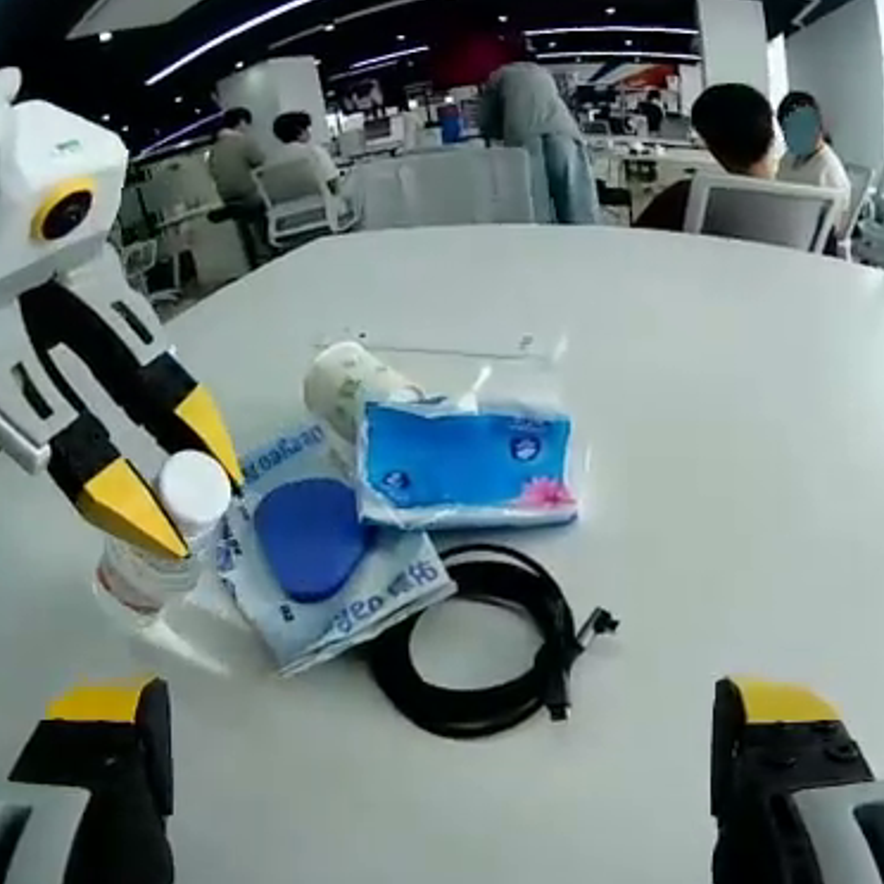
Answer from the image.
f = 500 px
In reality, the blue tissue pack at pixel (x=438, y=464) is 7.5 centimeters wide.
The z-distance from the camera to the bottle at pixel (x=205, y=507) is 19.2 centimeters.
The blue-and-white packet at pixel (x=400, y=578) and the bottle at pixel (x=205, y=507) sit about 13.2 centimeters from each other.
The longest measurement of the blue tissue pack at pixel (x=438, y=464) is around 14.1 centimeters.
